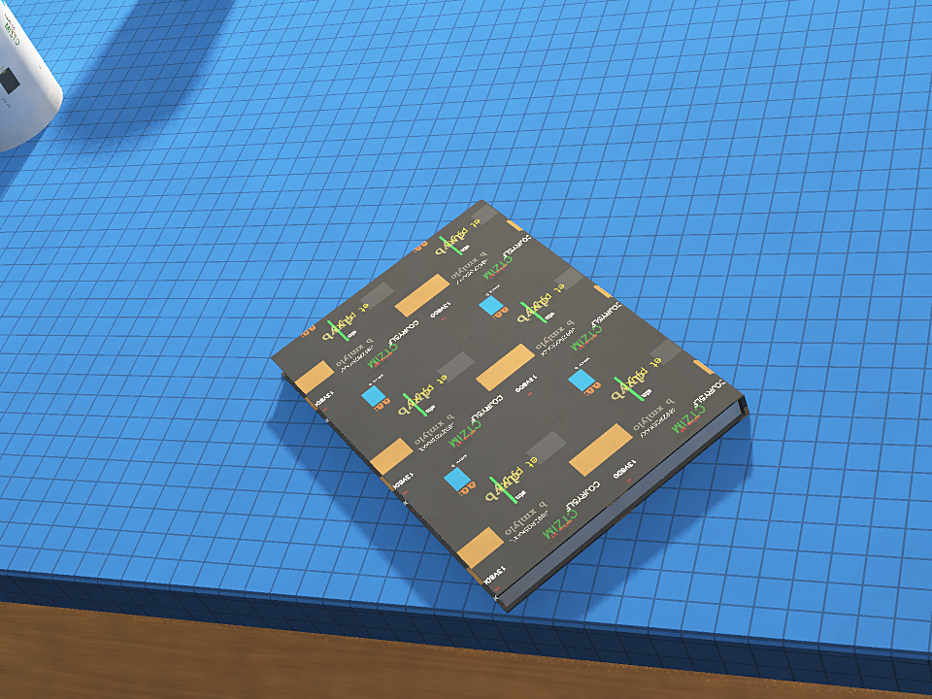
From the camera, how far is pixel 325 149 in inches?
32.04

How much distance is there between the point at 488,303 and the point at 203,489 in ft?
0.500

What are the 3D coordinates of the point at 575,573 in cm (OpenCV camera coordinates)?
(4.2, 8.7, 58.8)

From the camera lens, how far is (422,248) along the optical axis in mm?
718

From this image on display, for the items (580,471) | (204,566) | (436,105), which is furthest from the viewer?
(436,105)

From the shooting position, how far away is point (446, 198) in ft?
2.482

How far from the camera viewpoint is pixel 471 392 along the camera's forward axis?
0.649 metres

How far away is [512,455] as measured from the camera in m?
0.619

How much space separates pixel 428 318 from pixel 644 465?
13.9 cm

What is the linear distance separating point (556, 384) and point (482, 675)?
2.638 ft

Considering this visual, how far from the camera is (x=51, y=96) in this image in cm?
91.7

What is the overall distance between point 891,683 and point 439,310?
0.847 feet

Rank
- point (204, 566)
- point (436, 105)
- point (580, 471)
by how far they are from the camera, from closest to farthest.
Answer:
point (580, 471) < point (204, 566) < point (436, 105)

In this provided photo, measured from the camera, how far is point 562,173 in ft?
2.432

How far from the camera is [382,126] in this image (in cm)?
81.1

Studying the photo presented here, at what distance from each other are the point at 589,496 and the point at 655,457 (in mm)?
30

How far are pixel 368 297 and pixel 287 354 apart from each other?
0.151ft

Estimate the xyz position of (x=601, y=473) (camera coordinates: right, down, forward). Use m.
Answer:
(0.053, 0.049, 0.599)

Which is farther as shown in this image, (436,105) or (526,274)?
(436,105)

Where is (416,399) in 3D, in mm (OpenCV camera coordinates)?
(-22, 22, 656)

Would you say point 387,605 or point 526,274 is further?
point 526,274

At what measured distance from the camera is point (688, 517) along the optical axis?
1.931 ft
